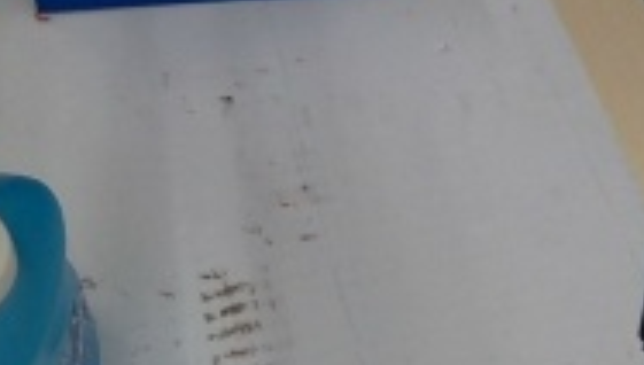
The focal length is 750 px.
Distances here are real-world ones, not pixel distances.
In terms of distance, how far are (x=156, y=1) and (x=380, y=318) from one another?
9.84 inches

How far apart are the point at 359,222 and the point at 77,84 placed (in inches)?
7.60

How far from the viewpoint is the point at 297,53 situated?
495mm

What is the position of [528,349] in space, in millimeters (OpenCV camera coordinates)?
(110, 91, 428)

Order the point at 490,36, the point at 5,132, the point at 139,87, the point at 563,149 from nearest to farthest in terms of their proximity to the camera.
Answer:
1. the point at 5,132
2. the point at 139,87
3. the point at 563,149
4. the point at 490,36

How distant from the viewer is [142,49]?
1.552 ft

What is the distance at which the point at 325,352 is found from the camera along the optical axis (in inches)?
15.90

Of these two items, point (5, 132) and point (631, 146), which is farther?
point (631, 146)

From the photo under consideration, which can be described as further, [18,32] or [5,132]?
[18,32]

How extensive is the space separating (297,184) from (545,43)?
0.21 m

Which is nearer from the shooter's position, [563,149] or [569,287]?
[569,287]

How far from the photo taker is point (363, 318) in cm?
41.7

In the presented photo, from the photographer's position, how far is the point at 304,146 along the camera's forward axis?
0.46 metres

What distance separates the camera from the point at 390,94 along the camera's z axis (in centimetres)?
49.2

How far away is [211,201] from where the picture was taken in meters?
0.43

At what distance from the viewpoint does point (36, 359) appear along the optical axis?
231 millimetres

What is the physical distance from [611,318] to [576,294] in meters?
0.02

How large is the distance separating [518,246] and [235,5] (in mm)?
239

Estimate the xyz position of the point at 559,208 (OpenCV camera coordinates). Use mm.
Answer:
(142, 15, 476)

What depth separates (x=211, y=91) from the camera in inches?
18.45

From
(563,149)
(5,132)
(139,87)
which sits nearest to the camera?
(5,132)

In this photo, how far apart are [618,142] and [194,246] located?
28.3 cm

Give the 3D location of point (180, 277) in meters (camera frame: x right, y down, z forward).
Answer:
(-0.078, 0.052, 0.407)
